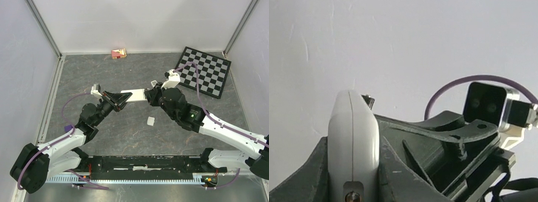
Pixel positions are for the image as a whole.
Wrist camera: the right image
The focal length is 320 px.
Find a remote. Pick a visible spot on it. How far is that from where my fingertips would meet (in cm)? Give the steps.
Where the fingertips would meet: pixel (353, 143), depth: about 14.9 cm
Remote: pixel (354, 146), depth: about 9.9 cm
Ahead = object depth - fingertip depth = 9.9 - 14.9 = -5.0 cm
Right of the fingertips: about 0.1 cm
Down from the fingertips: about -0.5 cm
Total distance = sqrt(ahead^2 + right^2 + down^2) = sqrt((-5.0)^2 + 0.1^2 + (-0.5)^2) = 5.0 cm
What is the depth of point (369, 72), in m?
0.80
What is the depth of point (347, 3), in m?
0.80
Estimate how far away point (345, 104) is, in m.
0.12
